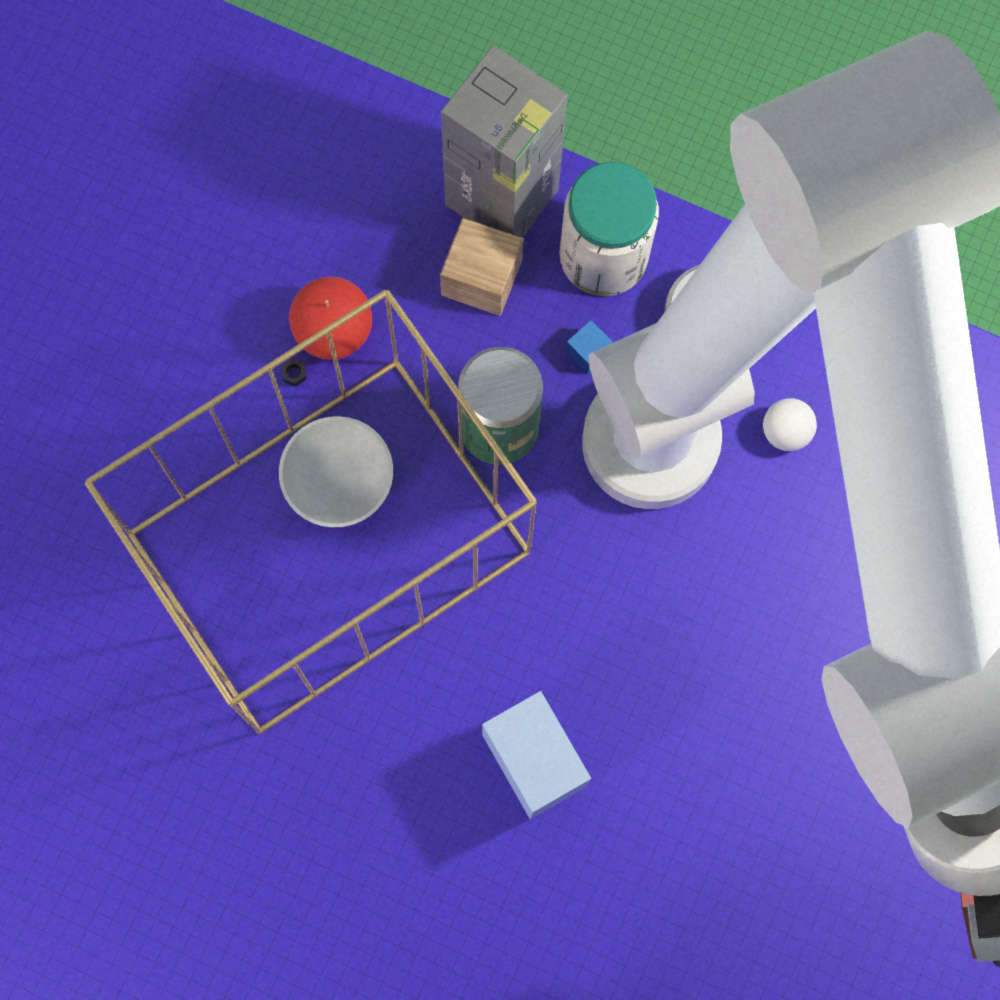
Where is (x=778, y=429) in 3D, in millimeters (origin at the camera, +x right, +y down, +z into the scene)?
(228, -58, 1566)

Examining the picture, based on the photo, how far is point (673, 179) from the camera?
2427 mm

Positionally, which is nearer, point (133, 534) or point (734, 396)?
point (734, 396)

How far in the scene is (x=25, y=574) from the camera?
1.571 meters

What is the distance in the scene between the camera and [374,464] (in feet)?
5.199

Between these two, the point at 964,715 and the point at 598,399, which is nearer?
the point at 964,715

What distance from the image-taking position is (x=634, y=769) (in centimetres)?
153.8

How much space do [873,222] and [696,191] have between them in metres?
1.623

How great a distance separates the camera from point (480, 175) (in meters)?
1.530

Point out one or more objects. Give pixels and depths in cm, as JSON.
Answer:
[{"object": "bowl", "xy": [335, 471], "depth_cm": 158.9}]

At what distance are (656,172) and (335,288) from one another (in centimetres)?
95.6

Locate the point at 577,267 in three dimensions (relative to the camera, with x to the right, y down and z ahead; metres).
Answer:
(0.064, -0.193, 1.585)

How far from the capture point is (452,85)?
2.454 metres

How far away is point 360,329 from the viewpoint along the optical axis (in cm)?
157.2

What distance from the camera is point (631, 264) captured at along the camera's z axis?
5.130ft

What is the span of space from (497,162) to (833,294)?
0.663 m

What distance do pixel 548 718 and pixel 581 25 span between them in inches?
50.25

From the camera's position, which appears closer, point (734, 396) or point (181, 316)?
point (734, 396)
